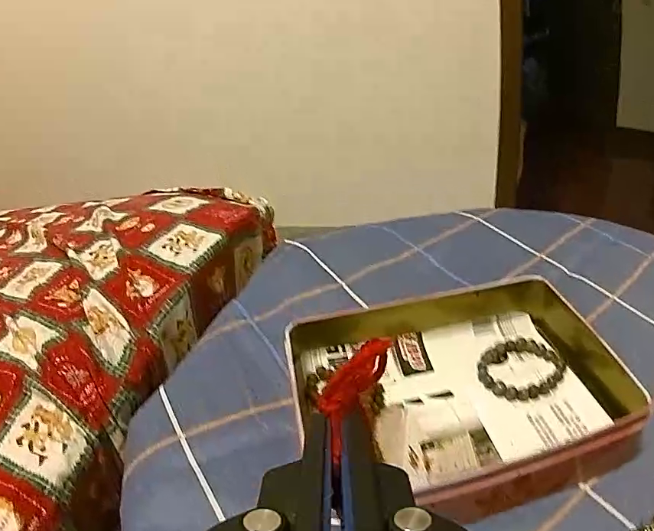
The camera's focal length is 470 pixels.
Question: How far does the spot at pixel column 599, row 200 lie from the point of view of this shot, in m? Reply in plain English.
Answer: The camera is separated from the spot at pixel column 599, row 200 by 2.225 m.

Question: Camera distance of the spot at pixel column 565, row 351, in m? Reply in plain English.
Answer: The scene depth at the spot at pixel column 565, row 351 is 0.310 m.

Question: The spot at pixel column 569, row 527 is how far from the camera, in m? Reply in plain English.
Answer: The spot at pixel column 569, row 527 lies at roughly 0.205 m from the camera.

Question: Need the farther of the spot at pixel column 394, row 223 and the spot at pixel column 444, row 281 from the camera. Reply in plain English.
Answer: Between the spot at pixel column 394, row 223 and the spot at pixel column 444, row 281, the one lying at greater depth is the spot at pixel column 394, row 223.

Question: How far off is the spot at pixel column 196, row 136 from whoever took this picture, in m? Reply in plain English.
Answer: The spot at pixel column 196, row 136 appears at a camera distance of 1.544 m.

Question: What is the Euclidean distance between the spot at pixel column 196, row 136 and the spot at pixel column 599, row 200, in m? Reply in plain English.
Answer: The distance of the spot at pixel column 196, row 136 from the spot at pixel column 599, row 200 is about 2.030 m.

